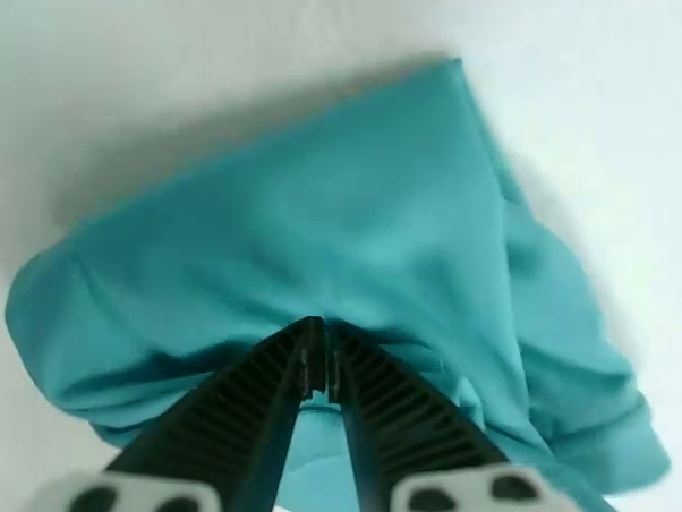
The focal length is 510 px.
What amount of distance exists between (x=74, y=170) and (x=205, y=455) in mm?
116

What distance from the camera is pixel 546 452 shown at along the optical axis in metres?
0.17

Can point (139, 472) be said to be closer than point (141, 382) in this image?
Yes

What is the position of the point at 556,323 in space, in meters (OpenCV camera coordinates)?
(0.067, 0.021, 0.157)

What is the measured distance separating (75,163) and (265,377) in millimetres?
103

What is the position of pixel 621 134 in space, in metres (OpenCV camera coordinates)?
(0.088, -0.038, 0.160)

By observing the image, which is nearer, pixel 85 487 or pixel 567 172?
pixel 85 487

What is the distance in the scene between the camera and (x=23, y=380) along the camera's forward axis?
0.605 ft

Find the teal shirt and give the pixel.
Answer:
(318, 228)

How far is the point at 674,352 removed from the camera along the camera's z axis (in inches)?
7.26

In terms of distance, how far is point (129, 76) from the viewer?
0.15 metres

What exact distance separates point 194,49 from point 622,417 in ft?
0.58

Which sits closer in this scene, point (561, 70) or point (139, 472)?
point (139, 472)

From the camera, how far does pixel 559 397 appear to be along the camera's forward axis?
16.4 cm

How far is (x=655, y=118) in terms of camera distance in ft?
0.52

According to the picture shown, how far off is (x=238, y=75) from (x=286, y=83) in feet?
0.05

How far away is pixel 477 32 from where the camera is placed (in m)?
0.15

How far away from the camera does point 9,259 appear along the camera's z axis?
0.17 m
